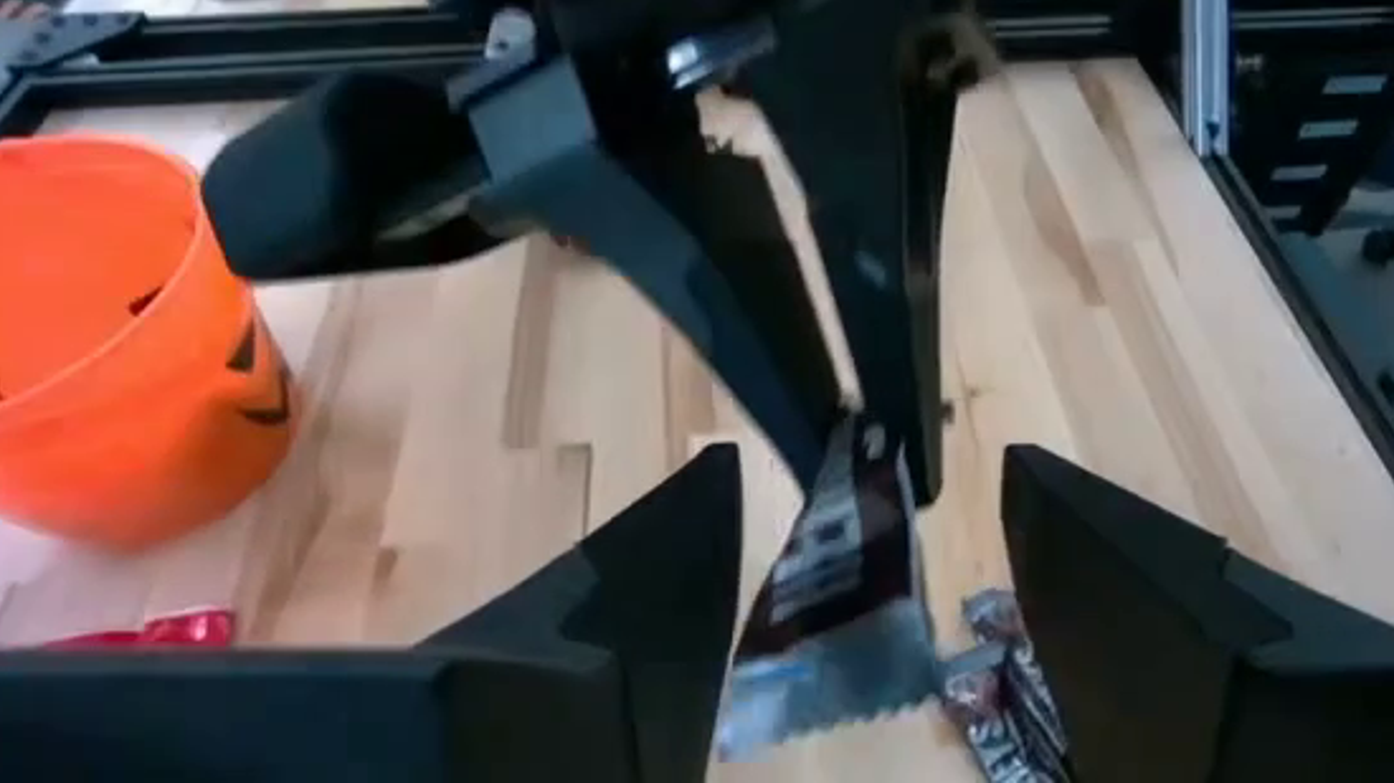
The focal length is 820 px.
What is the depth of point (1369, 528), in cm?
35.5
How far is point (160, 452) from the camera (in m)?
0.304
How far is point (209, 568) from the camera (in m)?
0.336
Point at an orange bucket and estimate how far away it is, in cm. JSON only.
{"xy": [138, 381], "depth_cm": 27.7}
